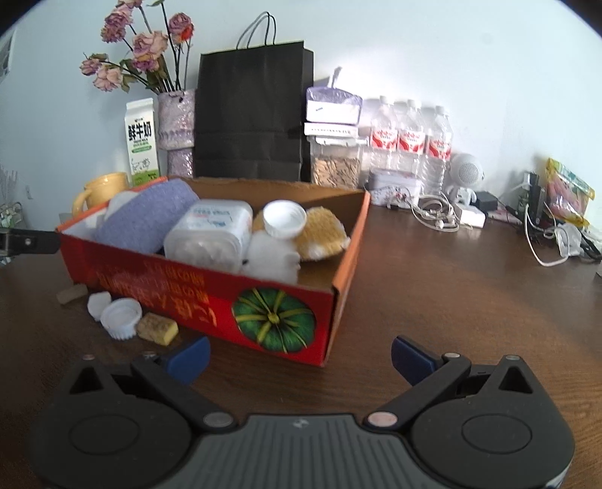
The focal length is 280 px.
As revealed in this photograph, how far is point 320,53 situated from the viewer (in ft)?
1.63

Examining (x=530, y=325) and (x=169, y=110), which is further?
(x=169, y=110)

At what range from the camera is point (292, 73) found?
0.45 metres

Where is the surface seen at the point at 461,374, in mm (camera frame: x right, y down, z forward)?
(49, 32, 72)

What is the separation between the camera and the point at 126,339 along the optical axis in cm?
20.4

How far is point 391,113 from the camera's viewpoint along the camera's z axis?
522 mm

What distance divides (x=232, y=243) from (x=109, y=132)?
91.4 centimetres

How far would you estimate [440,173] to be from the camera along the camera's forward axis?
1.782 ft

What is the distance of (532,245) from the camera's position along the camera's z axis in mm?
422

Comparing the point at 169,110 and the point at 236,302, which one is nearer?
the point at 236,302

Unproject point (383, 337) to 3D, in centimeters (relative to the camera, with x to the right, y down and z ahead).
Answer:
(6.9, 5.6, 22.5)

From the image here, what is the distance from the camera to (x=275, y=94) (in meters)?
0.48

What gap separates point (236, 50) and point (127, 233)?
486mm

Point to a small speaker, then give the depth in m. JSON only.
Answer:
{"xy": [467, 173], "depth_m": 0.511}

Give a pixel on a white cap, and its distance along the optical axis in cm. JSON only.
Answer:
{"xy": [284, 218], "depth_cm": 26.1}

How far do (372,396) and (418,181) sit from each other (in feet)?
1.48

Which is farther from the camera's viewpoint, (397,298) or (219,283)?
(397,298)

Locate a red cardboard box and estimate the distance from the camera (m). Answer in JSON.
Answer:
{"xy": [211, 301], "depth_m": 0.190}

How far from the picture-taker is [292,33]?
481 millimetres

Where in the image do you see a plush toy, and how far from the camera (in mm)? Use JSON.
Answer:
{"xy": [320, 233], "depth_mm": 282}

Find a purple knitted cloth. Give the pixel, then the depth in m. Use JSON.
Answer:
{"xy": [147, 214], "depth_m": 0.266}

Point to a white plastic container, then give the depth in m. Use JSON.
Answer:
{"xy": [211, 233], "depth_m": 0.208}

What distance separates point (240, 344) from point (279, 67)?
0.52 metres
